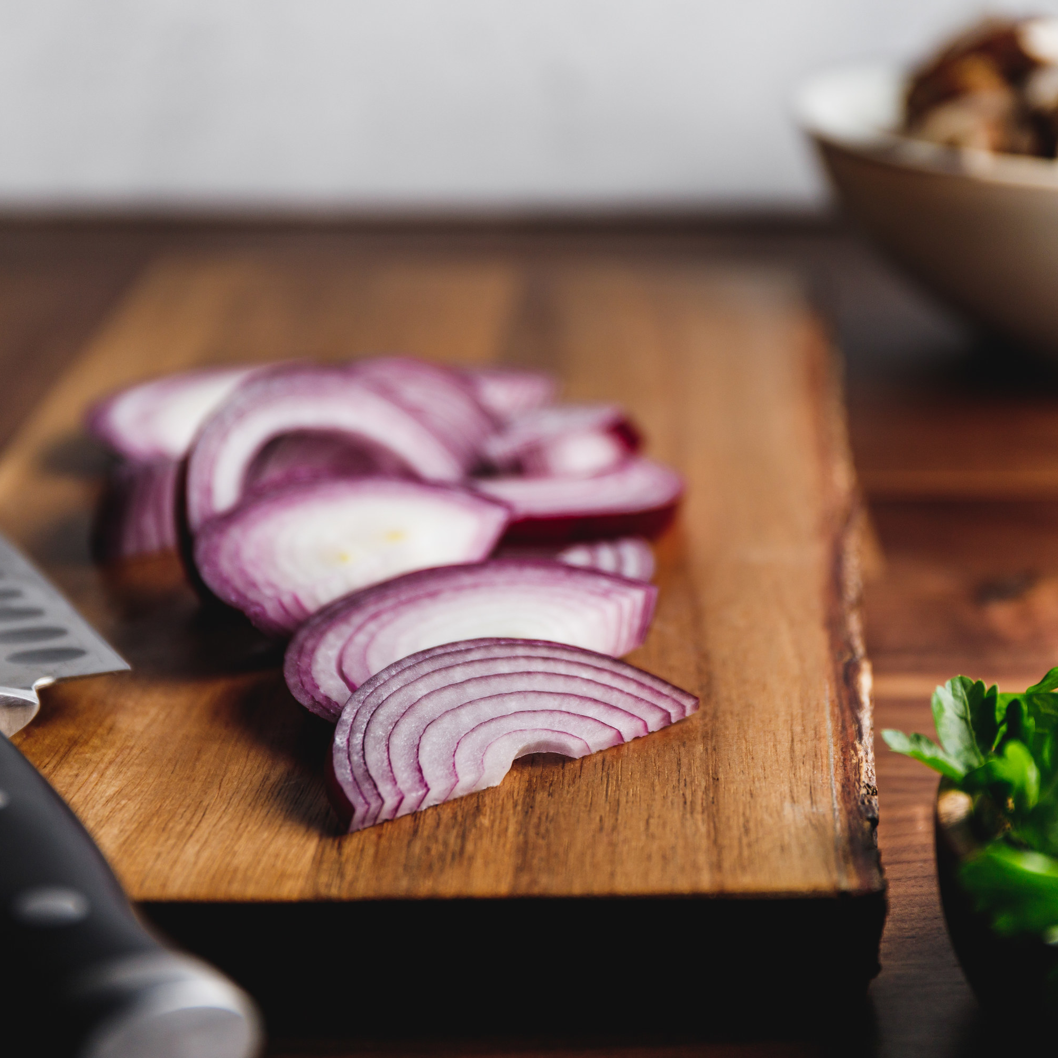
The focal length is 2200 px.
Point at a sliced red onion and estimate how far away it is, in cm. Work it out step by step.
Position in the image: (461, 616)
Edges: (286, 650), (654, 587)
Size in pixels = √((654 - 286)² + (650 - 587)²) = 373 px
True size ≈ 7.2 cm
Depth = focal length · true size / size in pixels = 2200 · 7.2 / 373 = 42.5 cm
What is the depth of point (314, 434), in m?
0.499
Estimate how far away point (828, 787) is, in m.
0.392
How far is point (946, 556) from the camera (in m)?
0.521
